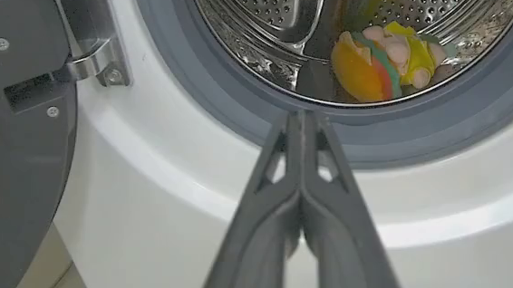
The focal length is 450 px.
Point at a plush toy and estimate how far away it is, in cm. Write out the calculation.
Pixel: (384, 58)
Opposite edges: (335, 72), (444, 49)
Span in the image = √((444 - 335)² + (72 - 49)²) = 111 px
Actual span ≈ 16.7 cm
Distance from the camera = focal length · actual span / span in the image = 450 · 16.7 / 111 = 67.7 cm
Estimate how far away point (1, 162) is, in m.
0.30
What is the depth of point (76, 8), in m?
0.33
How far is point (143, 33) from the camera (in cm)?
34.9
